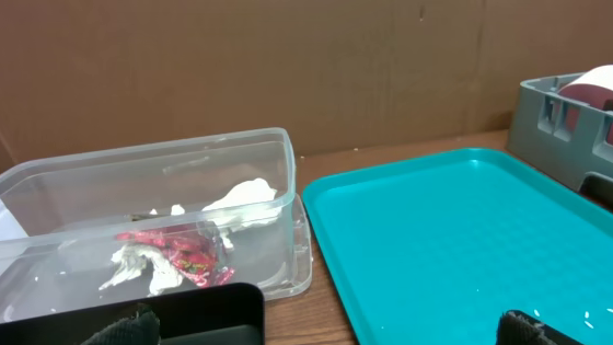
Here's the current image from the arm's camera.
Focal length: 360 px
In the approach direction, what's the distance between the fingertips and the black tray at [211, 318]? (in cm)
15.1 cm
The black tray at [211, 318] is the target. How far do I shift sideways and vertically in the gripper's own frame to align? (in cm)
9.7 cm to the left, 14.9 cm down
